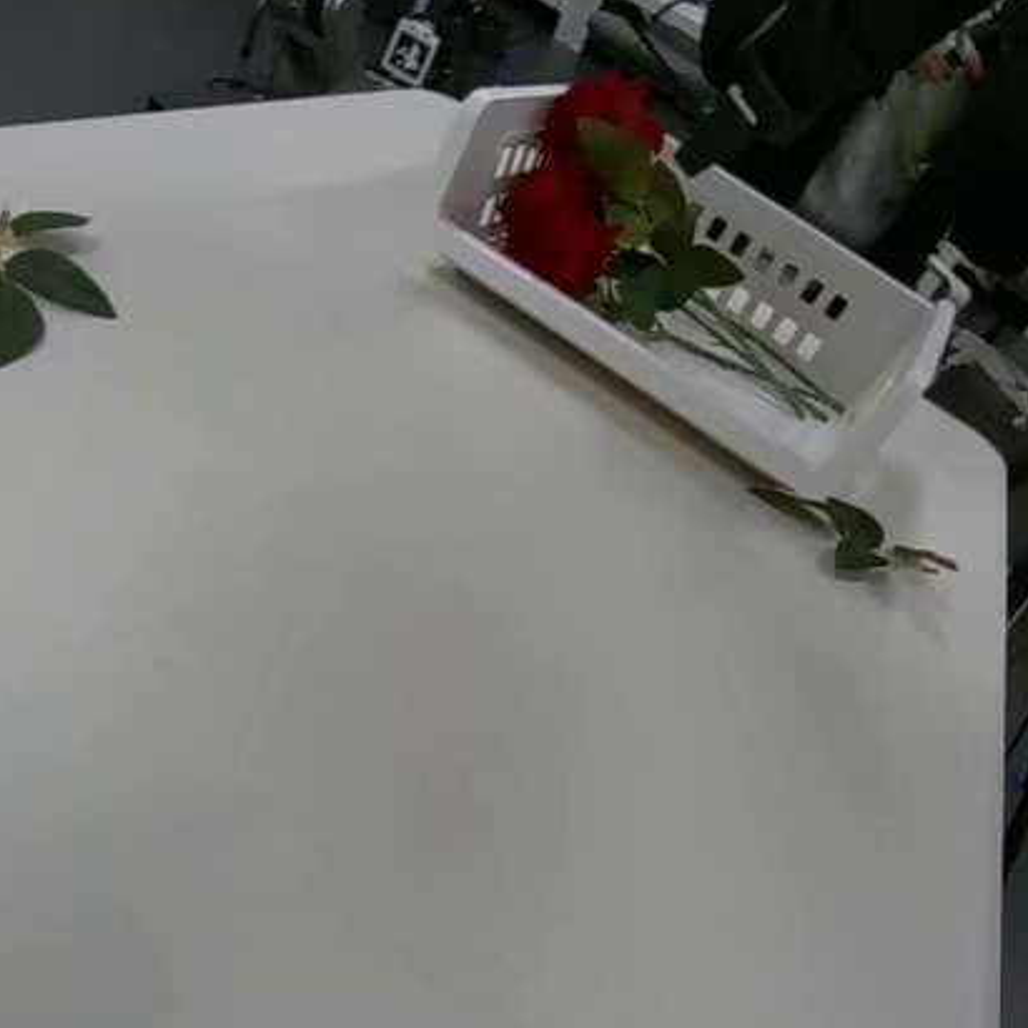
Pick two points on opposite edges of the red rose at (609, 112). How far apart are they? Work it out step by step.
Actual span ≈ 7.4 cm
Edges: (549, 114), (647, 111)
Span in pixels = √((647 − 549)² + (114 − 111)²) = 98 px
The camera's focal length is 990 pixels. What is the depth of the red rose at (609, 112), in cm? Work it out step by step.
Depth = focal length × actual span / span in pixels = 990 × 7.4 / 98 = 74.8 cm
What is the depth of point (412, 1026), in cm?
31.3
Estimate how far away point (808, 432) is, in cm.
78.4
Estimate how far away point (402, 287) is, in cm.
68.7
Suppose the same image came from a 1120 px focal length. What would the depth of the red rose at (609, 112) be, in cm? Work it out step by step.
Depth = focal length × actual span / span in pixels = 1120 × 7.4 / 98 = 84.6 cm
